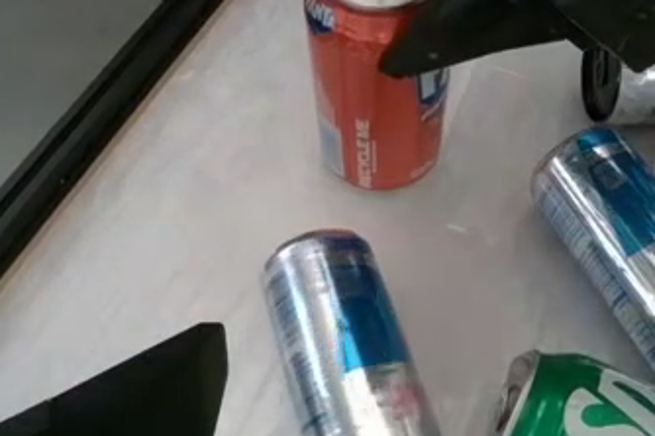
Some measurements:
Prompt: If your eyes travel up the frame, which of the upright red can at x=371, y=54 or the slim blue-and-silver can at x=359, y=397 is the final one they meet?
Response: The upright red can

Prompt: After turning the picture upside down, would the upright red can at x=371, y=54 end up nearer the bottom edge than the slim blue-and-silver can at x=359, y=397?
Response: Yes

